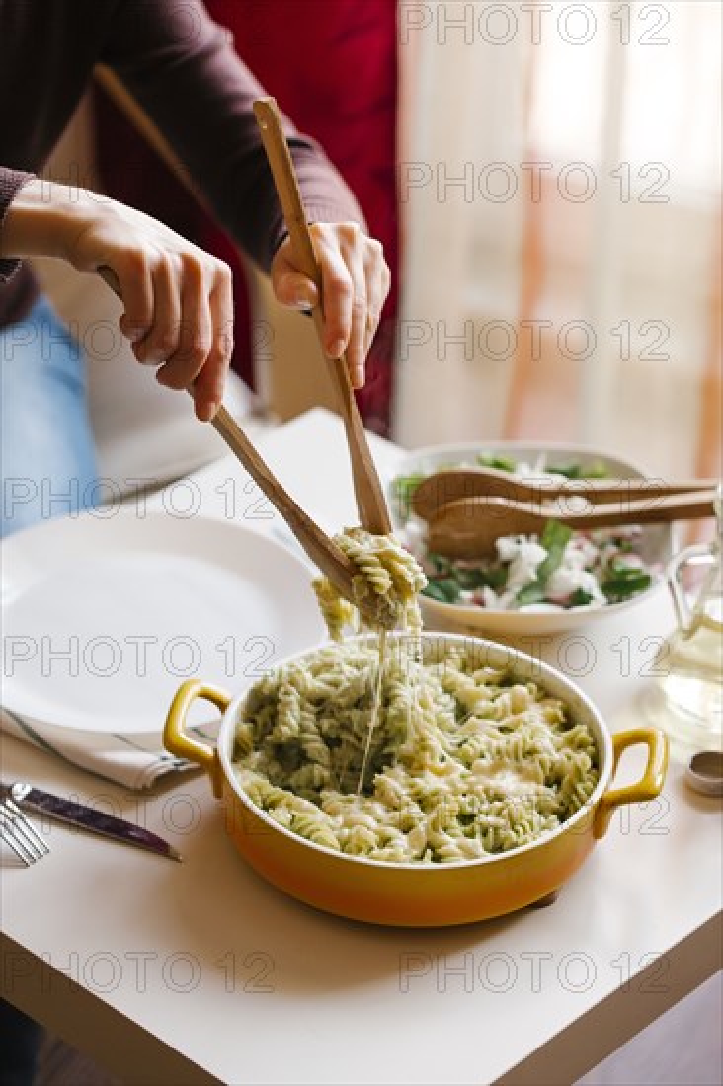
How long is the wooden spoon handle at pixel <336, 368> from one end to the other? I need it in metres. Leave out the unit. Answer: 0.32
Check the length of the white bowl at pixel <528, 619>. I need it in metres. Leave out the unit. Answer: 0.23
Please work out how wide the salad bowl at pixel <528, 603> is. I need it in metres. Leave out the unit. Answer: 0.22
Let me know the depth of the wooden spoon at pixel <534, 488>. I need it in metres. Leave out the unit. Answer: 1.89
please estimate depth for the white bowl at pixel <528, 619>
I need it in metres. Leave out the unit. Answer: 1.78
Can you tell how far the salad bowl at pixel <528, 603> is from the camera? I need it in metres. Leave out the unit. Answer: 1.81
